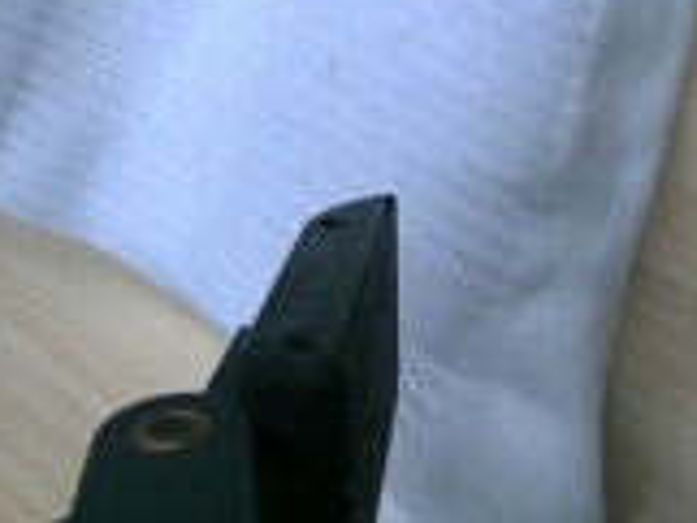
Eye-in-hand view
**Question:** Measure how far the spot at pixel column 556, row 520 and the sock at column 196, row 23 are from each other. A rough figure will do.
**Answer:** around 97 mm

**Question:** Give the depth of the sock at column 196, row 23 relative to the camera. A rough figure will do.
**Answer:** around 158 mm

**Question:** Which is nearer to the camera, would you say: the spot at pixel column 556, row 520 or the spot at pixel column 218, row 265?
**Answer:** the spot at pixel column 556, row 520

